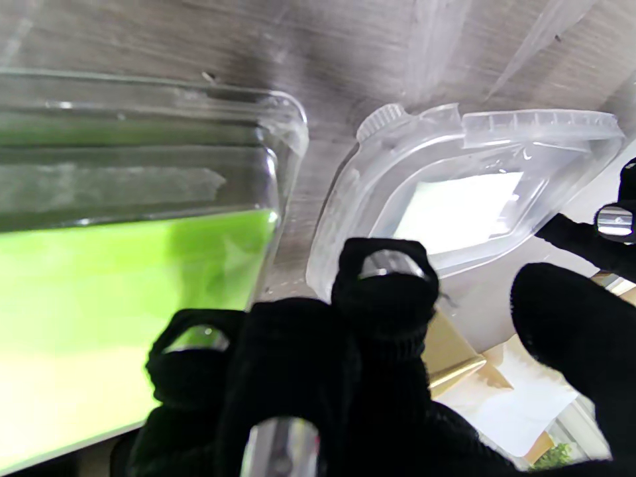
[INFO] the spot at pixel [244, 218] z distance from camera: 4 in.
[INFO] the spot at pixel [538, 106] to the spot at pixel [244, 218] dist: 5 in.
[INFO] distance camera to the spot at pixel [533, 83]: 5 in.
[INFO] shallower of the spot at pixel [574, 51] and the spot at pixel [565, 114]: The spot at pixel [574, 51].
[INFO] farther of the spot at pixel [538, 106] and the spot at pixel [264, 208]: The spot at pixel [538, 106].
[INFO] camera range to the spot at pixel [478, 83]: 5 in.
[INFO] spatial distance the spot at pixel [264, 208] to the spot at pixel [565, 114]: 6 in.
